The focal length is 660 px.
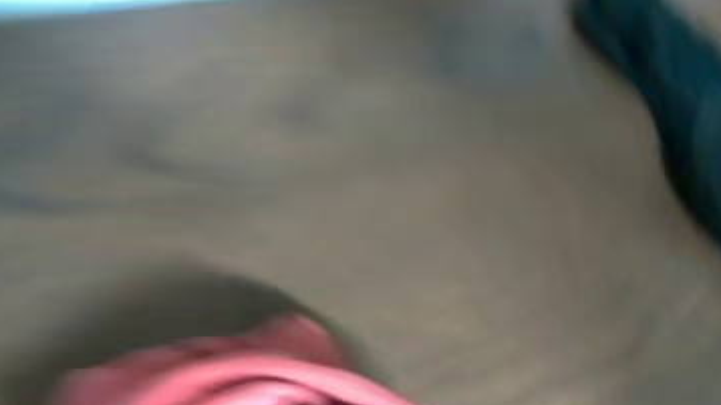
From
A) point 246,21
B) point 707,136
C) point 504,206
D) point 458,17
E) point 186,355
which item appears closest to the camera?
point 186,355

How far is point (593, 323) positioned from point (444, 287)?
11.9cm

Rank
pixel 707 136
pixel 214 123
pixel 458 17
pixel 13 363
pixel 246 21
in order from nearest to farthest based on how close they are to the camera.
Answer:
pixel 13 363
pixel 214 123
pixel 246 21
pixel 458 17
pixel 707 136

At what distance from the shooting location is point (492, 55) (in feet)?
1.74

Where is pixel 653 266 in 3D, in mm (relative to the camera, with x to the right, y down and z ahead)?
(218, 50, 517)

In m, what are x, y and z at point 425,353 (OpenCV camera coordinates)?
(0.039, 0.093, 0.404)

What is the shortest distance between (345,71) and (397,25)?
66 mm

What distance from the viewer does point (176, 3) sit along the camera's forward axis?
42.2 cm

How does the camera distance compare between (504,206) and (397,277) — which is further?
(504,206)

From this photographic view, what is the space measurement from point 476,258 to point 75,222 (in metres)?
0.26

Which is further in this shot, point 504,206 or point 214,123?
point 504,206

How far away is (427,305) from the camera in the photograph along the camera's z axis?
0.42 metres

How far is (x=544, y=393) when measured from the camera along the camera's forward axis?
0.43 metres

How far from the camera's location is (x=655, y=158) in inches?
22.26

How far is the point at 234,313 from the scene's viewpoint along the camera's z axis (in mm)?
361

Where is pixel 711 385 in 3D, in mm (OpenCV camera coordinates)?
(254, 134, 497)

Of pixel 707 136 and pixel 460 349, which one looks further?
pixel 707 136

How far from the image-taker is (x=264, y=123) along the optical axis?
16.39 inches

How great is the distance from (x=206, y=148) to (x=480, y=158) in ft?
0.66

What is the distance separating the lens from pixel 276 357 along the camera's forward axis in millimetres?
269

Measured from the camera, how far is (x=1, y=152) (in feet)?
1.11

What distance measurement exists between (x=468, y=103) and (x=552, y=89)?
0.09 m

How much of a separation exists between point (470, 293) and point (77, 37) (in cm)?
29.3
